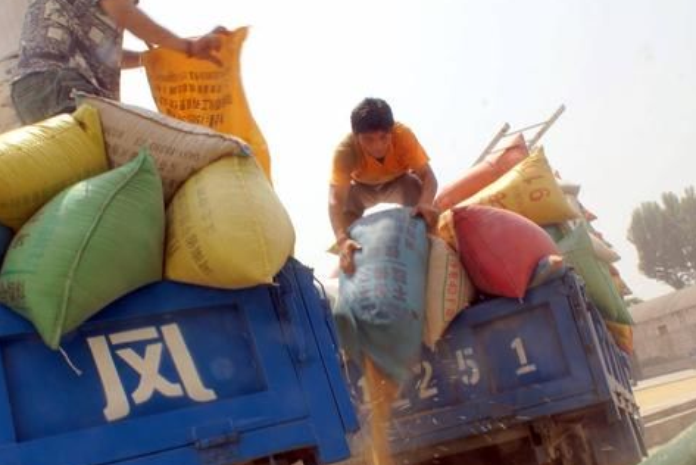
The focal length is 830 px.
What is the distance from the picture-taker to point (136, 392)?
197 cm

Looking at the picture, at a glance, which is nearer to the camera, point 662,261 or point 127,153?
point 127,153

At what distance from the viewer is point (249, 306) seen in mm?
2186

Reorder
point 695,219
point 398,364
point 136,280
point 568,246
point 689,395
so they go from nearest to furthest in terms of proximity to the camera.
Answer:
point 136,280 → point 398,364 → point 568,246 → point 689,395 → point 695,219

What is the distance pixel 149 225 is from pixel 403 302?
141 centimetres

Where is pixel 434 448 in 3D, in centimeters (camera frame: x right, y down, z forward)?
(37, 93, 357)

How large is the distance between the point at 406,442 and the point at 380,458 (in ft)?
0.58

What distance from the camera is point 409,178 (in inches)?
180

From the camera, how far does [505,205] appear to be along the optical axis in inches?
167

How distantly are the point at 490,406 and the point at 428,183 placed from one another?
1.32 metres

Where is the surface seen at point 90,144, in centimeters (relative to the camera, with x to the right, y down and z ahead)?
(-71, -24, 224)

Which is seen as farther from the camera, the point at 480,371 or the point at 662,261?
the point at 662,261

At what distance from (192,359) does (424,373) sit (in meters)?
1.65

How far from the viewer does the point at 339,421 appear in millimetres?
2168

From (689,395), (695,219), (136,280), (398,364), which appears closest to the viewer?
(136,280)

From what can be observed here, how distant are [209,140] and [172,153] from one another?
11 cm

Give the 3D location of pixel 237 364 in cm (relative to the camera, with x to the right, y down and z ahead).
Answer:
(-29, 34, 213)

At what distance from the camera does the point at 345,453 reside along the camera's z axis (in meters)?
2.16

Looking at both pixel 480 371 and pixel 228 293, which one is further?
pixel 480 371

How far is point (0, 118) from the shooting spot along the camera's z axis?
3029mm

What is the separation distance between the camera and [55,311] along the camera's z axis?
184 centimetres

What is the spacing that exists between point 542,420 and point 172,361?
192 centimetres

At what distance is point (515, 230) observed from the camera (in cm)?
359
